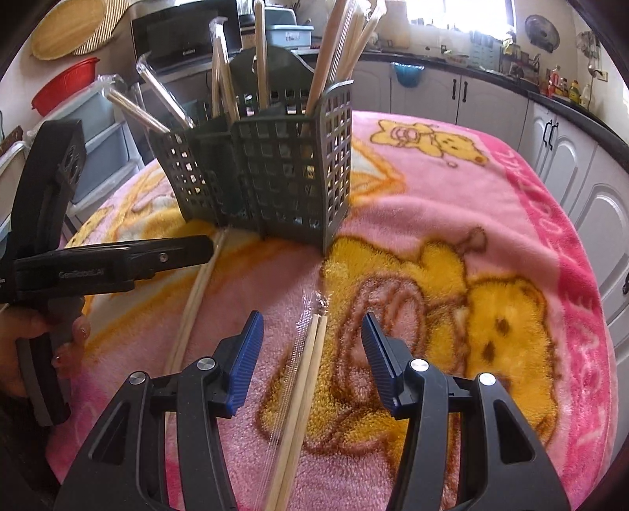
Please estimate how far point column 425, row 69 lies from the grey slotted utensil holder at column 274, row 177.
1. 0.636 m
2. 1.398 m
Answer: 2. 1.398 m
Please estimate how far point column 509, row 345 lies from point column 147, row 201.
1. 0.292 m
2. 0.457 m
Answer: 2. 0.457 m
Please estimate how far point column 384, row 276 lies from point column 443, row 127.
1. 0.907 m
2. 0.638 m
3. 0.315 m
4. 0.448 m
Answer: 4. 0.448 m
